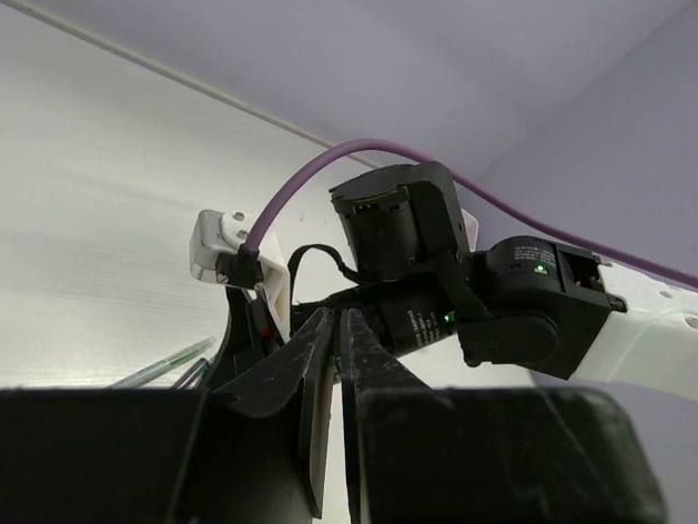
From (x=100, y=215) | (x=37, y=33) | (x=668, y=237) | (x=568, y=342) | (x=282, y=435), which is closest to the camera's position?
(x=282, y=435)

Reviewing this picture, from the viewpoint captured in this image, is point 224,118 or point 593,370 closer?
point 593,370

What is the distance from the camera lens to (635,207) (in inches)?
29.36

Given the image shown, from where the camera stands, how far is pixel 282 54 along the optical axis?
0.639 m

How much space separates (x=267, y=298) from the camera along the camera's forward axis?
0.778ft

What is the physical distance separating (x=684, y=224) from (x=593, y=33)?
0.359 meters

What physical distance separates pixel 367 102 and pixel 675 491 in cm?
78.7

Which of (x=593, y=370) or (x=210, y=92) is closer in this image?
(x=593, y=370)

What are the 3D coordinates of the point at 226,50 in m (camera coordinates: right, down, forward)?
(-0.172, -0.297, 0.612)

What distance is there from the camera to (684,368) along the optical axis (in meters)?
0.237

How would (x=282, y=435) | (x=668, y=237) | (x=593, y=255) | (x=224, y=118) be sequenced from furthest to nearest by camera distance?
(x=668, y=237) > (x=224, y=118) > (x=593, y=255) > (x=282, y=435)

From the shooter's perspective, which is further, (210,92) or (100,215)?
(210,92)

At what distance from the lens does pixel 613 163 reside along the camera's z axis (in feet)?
2.578

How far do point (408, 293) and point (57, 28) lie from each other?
53.4cm

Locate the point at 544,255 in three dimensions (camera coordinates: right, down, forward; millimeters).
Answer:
(115, -4, 253)

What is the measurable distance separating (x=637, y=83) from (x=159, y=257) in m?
0.851

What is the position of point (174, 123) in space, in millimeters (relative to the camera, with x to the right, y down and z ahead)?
(-212, -168, 530)

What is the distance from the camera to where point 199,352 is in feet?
1.253

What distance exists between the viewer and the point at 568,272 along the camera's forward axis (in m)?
0.245

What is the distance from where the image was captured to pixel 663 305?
23.5 centimetres

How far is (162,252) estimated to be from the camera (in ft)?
1.364

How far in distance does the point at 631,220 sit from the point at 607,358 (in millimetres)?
630

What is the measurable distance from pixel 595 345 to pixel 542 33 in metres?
0.670
